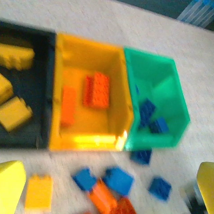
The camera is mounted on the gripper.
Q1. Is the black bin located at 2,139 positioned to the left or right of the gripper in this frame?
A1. left

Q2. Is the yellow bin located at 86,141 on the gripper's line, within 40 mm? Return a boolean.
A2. false

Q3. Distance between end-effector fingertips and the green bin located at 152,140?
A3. 236 mm

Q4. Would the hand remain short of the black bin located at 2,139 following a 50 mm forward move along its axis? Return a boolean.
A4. true

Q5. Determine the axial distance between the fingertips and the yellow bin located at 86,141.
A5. 146 mm

